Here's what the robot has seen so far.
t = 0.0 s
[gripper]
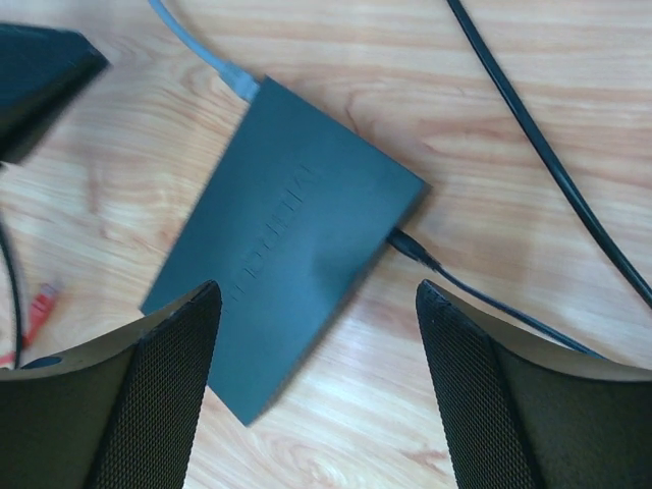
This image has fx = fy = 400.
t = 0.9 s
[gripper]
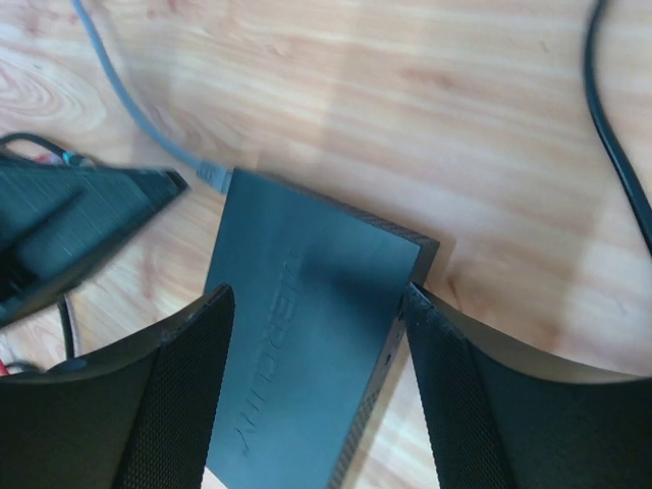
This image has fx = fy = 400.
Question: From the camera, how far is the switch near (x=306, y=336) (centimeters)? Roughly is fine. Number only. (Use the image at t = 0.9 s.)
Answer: 17

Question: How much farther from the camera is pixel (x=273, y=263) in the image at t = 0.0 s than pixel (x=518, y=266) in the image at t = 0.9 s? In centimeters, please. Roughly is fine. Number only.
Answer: 5

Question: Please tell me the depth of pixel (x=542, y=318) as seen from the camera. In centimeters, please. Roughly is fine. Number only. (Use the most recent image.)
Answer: 15

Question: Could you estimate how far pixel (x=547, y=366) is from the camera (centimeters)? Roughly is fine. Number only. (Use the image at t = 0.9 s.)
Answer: 7

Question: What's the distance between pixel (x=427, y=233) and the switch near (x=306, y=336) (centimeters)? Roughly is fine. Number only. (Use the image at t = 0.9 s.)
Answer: 7

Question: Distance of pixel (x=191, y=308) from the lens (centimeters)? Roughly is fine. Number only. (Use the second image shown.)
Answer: 12

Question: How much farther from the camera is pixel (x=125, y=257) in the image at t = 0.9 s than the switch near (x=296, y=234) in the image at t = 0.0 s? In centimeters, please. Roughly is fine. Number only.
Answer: 9

